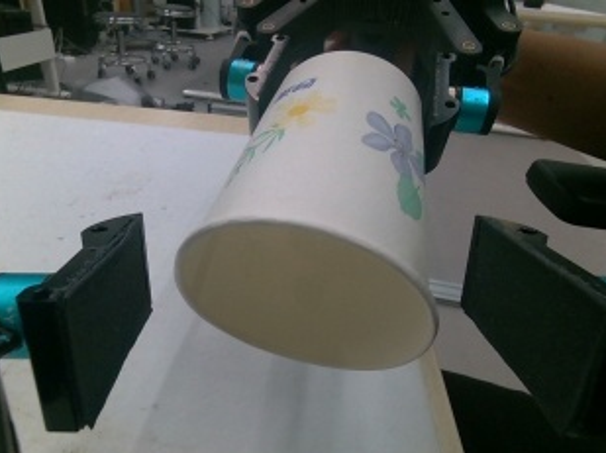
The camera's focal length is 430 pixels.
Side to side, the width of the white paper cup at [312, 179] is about 5 centimetres.
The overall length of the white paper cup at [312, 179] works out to 9 centimetres.
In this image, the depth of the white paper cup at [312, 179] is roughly 9 centimetres.
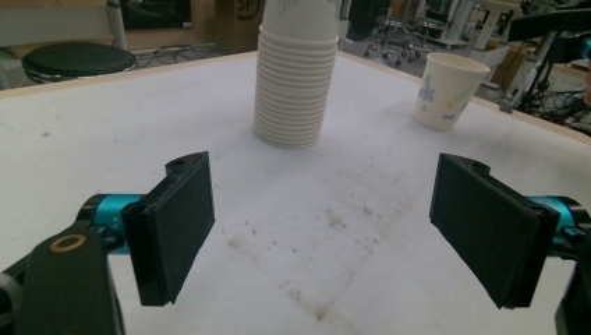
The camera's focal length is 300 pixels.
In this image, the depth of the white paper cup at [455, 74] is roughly 34 centimetres.
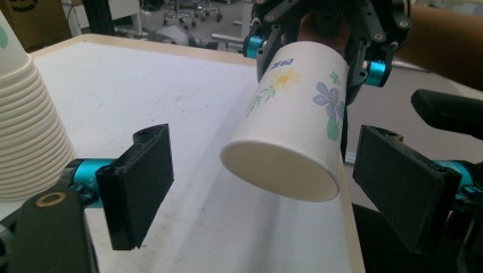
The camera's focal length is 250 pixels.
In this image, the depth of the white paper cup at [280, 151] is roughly 12 centimetres.
